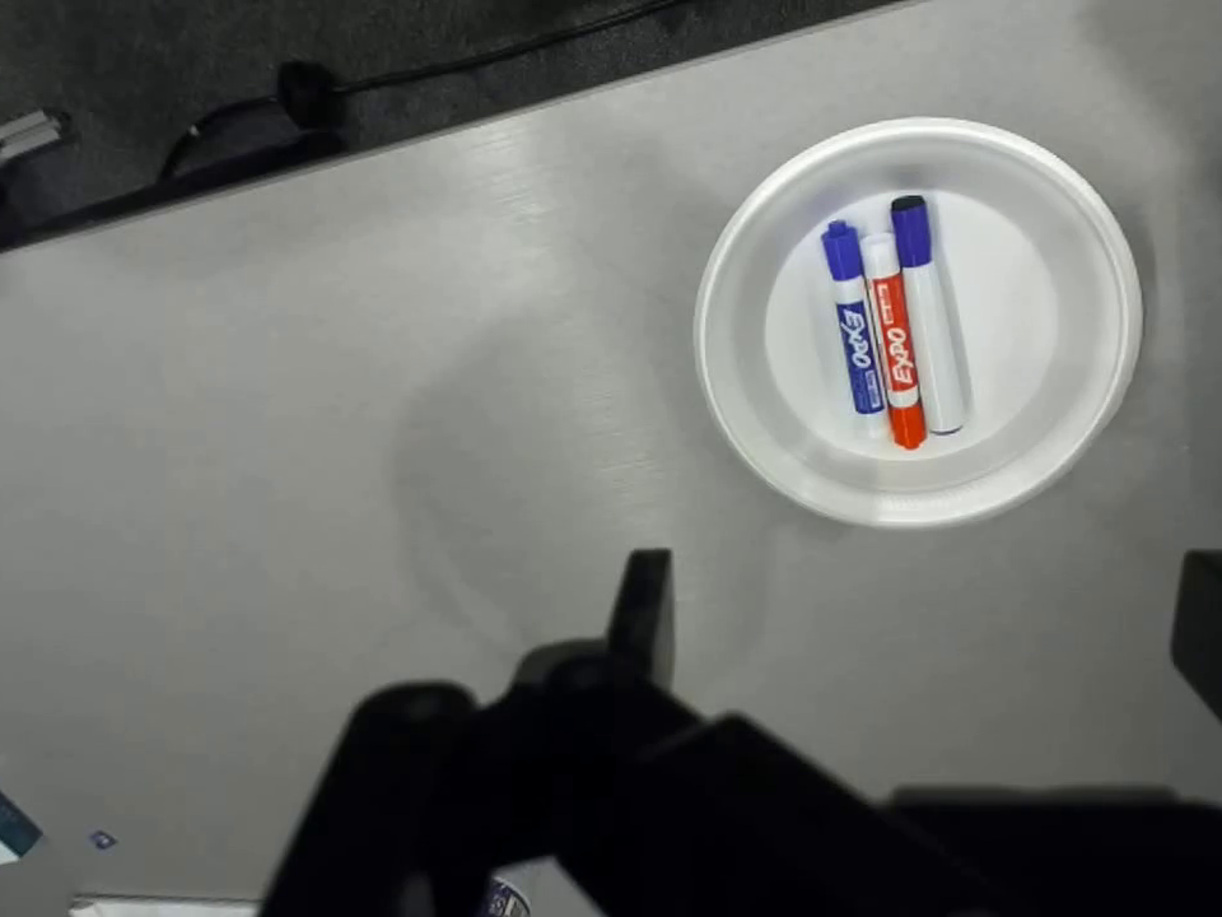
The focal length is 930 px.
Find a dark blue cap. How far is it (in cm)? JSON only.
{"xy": [914, 238], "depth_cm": 45.6}
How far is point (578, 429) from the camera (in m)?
0.55
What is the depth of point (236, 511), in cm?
59.8
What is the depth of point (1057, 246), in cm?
46.1
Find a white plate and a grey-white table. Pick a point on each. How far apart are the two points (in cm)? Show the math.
White plate: at (920, 506), depth ≈ 53.4 cm
Grey-white table: at (241, 445), depth ≈ 57.2 cm
Offset in the image plane ≈ 41.0 cm
Depth offset = 57.2 − 53.4 = 3.8 cm
Total distance = √(offset in the image plane² + depth offset²) = √(41.0² + 3.8²) = 41.2 cm
